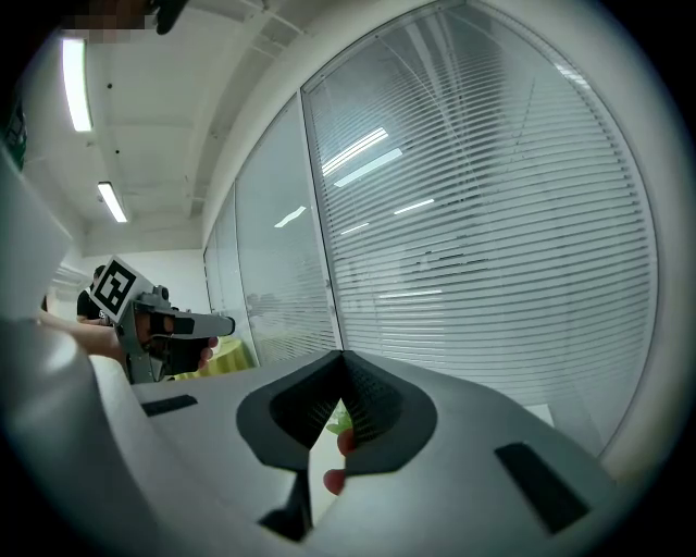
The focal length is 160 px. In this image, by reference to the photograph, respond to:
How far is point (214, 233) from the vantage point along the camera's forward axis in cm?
204.0

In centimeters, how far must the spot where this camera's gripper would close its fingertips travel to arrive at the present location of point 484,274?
42.7

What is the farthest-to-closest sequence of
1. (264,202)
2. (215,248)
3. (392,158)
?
(215,248) → (264,202) → (392,158)

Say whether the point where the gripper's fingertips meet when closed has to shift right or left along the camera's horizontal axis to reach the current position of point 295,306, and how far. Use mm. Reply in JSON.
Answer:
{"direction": "left", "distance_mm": 264}

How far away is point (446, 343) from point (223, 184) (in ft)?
8.614

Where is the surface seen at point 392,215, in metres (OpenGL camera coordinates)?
(0.139, 0.176, -0.484)

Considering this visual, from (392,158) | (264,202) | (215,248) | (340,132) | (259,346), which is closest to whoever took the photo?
(392,158)

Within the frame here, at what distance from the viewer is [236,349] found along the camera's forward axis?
4.566 ft

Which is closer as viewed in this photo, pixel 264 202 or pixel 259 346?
pixel 264 202

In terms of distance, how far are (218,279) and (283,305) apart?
1953 millimetres

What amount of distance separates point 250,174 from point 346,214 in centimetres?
109.8

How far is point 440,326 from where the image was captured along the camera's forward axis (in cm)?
41.5

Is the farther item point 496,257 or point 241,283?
point 241,283

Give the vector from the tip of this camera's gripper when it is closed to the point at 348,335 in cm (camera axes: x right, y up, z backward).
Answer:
(1.2, -19.7, -52.0)

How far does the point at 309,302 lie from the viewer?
0.746 metres

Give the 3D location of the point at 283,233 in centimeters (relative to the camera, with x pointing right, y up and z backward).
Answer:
(-34.1, 21.0, -82.9)

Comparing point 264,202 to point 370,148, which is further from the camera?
point 264,202

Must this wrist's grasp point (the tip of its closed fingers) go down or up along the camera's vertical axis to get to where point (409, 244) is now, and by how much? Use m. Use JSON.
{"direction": "up", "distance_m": 0.136}

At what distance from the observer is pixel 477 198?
33.2 cm

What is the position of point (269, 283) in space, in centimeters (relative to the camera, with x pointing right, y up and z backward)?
(-49.3, -6.8, -97.7)

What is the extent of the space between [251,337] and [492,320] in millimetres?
1670

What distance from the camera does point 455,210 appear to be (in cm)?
37.1

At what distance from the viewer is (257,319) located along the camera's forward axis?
1180mm

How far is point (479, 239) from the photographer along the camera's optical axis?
0.344 meters

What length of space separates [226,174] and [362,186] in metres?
2.051

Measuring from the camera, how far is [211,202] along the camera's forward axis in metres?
2.196

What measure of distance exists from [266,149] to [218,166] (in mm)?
1986
